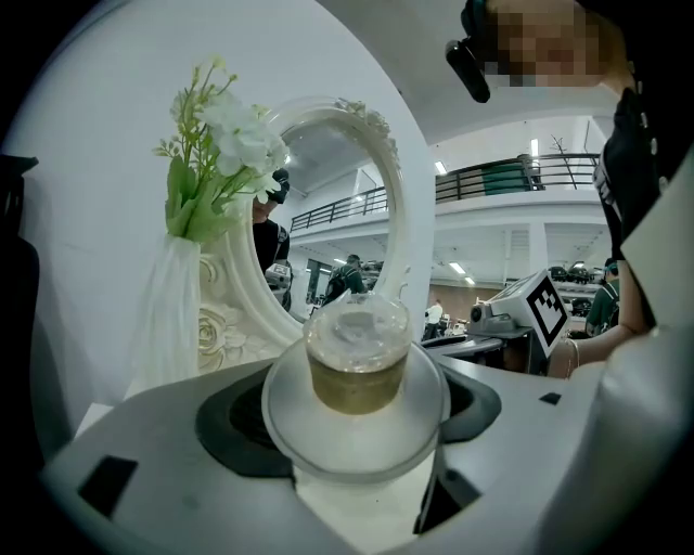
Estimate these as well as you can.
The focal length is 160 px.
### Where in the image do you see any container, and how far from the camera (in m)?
(358, 379), 0.07m

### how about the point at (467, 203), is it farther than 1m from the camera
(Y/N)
Y.

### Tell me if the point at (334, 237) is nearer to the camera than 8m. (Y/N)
Y.

